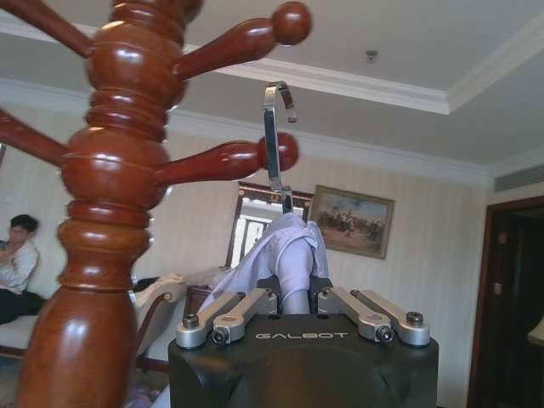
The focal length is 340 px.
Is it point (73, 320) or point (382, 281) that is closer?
point (73, 320)

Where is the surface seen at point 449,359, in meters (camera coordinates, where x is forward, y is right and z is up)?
(3.258, 1.725, -1.497)

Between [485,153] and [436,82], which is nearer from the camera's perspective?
[436,82]

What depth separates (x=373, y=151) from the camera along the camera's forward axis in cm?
347.3

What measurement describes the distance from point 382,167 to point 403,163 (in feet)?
0.73

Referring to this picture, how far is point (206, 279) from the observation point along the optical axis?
287.6 cm

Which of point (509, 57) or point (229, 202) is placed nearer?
point (509, 57)

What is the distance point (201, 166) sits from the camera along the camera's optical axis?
0.26 meters

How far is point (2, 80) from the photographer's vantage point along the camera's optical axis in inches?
130.70

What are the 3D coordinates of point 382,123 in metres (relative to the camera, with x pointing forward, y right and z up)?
(2.880, 0.935, 0.725)

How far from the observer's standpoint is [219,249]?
3.29 meters

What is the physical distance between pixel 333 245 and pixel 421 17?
6.896 feet

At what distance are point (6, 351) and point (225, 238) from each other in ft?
6.15

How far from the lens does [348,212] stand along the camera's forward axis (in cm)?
337.5

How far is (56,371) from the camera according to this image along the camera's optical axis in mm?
232

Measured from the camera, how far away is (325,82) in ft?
8.05

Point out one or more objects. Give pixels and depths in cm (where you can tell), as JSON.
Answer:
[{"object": "red wooden coat stand", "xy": [110, 212], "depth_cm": 25.5}, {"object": "shirt collar", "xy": [284, 246]}]

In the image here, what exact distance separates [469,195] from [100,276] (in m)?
3.88
